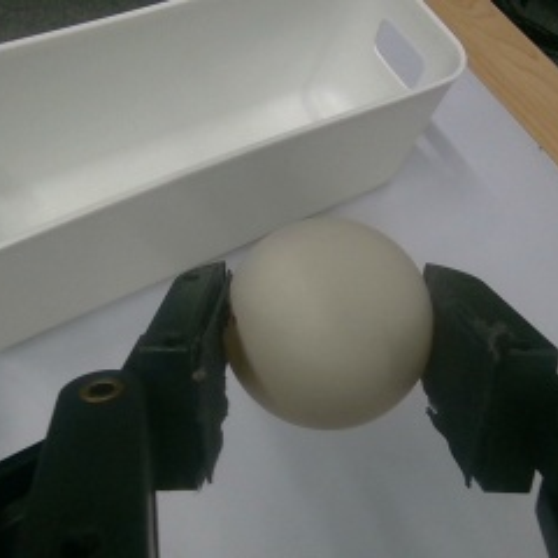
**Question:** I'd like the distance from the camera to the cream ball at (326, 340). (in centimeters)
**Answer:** 8.5 centimeters

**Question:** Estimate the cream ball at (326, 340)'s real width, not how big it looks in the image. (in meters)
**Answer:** 0.036 meters

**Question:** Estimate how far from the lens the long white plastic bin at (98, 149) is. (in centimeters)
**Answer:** 29.1 centimeters

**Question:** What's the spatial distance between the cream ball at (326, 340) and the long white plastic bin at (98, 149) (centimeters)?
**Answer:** 24.9 centimeters

